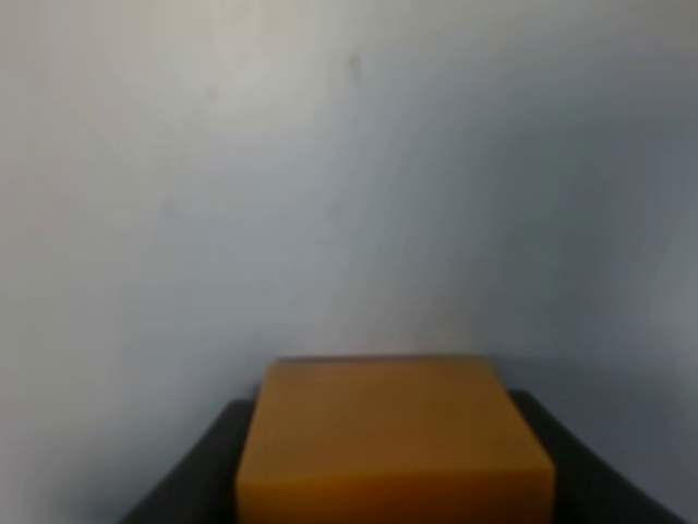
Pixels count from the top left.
Question: Which sits further from the lens, point x=291, y=318 or point x=540, y=473?
Answer: point x=291, y=318

Question: Depth of point x=629, y=370 from the viewer (cm)? Round it.
Answer: 13 cm

Question: Can you tell me whether the orange block near x=394, y=443 or point x=137, y=299 is closer to the camera?
Answer: the orange block near x=394, y=443

Question: I'd like the distance from the camera to point x=107, y=304. (in cm) Round it.
Answer: 12 cm

Question: Measure how far the orange block near x=394, y=443 and point x=137, y=299 are from each other. (in cm) Round it.
Answer: 6 cm

Question: I want to know how far point x=575, y=439 is from the camera. (in cm) Round it.
Answer: 11 cm

Question: If I drew a straight line from point x=540, y=473 to point x=107, y=304, how long would it be (cm)? Round it.
Answer: 8 cm

